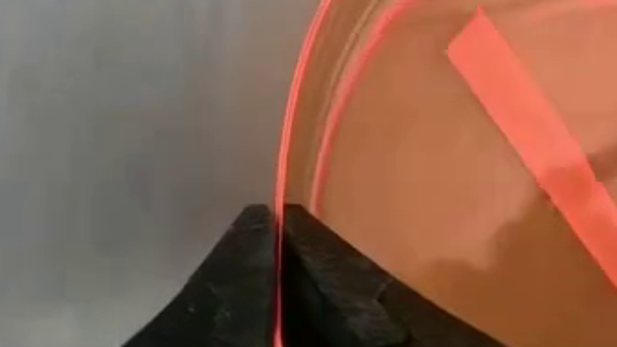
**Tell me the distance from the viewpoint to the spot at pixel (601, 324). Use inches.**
6.2 inches.

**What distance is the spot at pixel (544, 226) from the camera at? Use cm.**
Approximately 14.7 centimetres.

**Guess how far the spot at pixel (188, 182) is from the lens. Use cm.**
Roughly 11.1 centimetres.

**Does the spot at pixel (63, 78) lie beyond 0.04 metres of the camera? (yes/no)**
yes

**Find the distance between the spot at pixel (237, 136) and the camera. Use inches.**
It's 4.5 inches away.

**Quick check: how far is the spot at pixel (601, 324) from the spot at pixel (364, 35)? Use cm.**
9.4 centimetres

